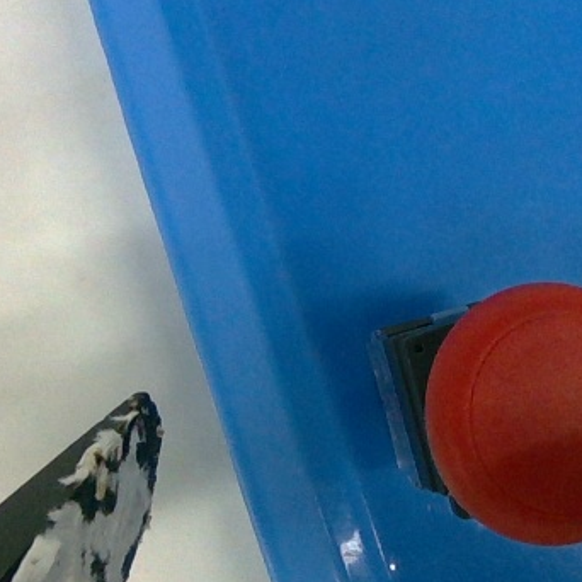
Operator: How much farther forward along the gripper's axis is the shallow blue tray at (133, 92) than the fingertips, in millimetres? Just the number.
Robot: 65
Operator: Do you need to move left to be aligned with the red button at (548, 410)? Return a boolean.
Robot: False
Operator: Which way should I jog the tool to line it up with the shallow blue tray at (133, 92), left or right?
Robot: left
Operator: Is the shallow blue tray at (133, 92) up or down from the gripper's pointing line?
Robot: up
